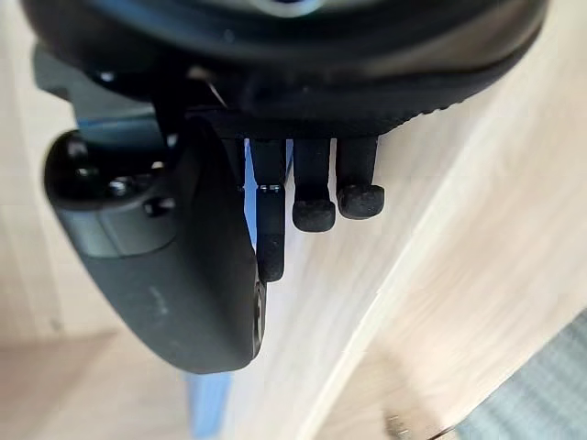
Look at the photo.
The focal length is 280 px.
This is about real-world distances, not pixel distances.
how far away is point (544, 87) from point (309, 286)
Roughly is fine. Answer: Roughly 18 centimetres.
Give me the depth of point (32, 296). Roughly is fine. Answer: Maybe 41 centimetres.
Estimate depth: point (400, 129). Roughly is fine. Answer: Looks like 12 centimetres.
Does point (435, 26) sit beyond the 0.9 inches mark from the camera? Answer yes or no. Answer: yes
